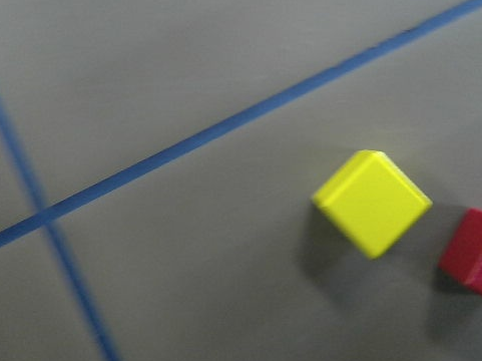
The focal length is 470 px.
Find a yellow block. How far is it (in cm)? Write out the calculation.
Location: (371, 201)
Opposite edges: (341, 230), (400, 171)
Size in pixels = √((400 − 341)² + (230 − 171)²) = 83 px
Actual size ≈ 5.3 cm
Distance from the camera = focal length × actual size / size in pixels = 470 × 5.3 / 83 = 30.0 cm
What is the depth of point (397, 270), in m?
0.344
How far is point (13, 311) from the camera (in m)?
0.335
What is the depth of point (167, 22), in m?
0.344
